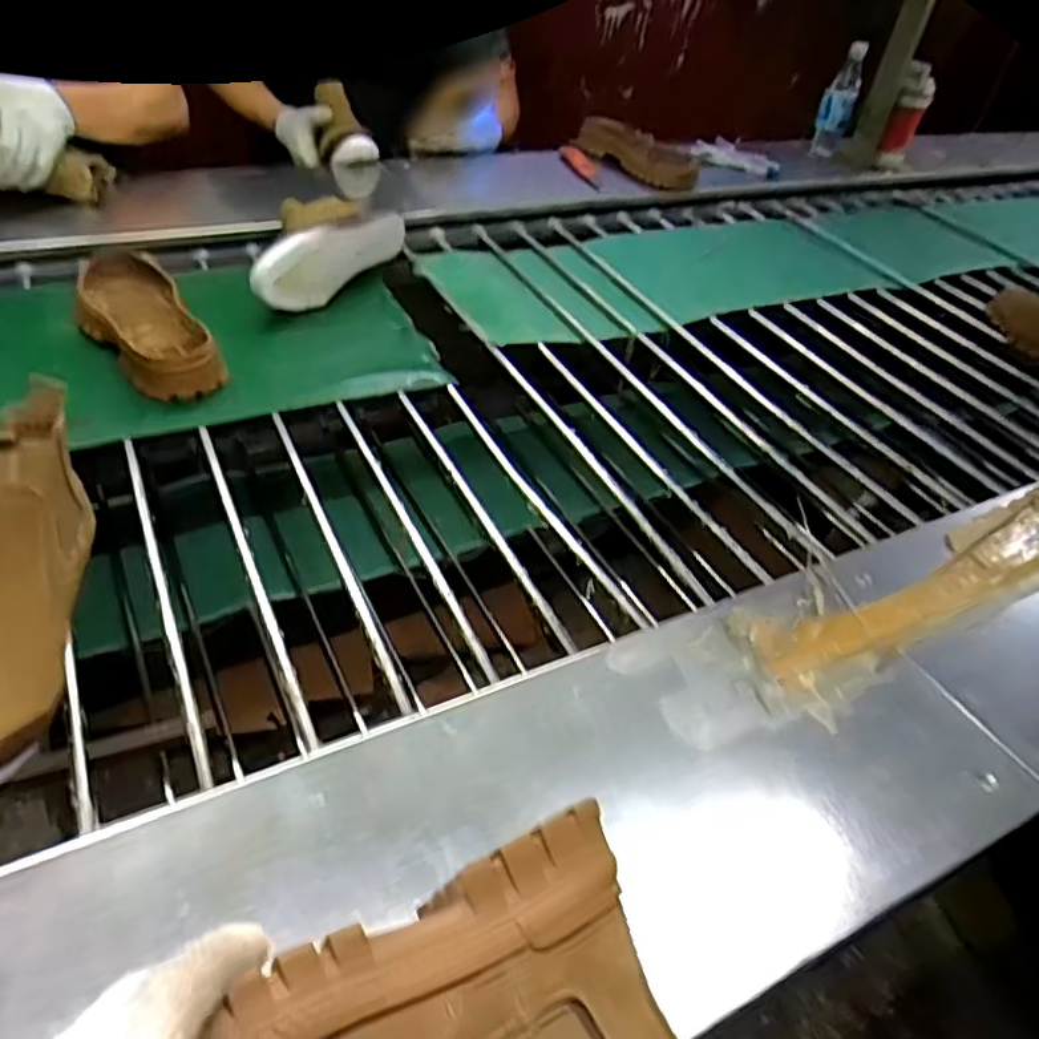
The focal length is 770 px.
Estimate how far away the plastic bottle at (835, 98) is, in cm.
155.1
